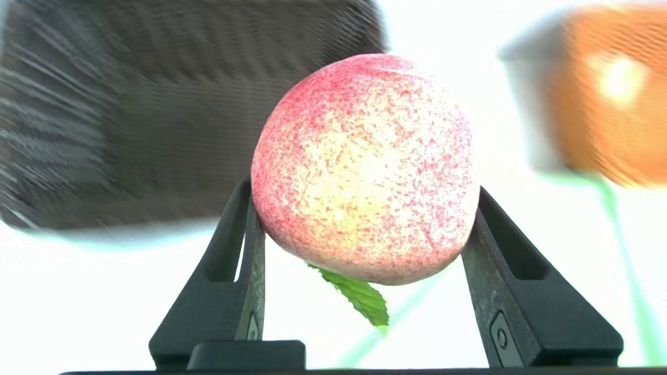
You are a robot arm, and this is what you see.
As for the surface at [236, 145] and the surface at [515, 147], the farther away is the surface at [515, 147].
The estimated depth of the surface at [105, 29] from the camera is 30cm.
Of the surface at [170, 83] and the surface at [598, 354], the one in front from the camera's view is the surface at [598, 354].
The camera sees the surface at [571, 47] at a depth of 33cm.
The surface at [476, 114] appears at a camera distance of 40cm.
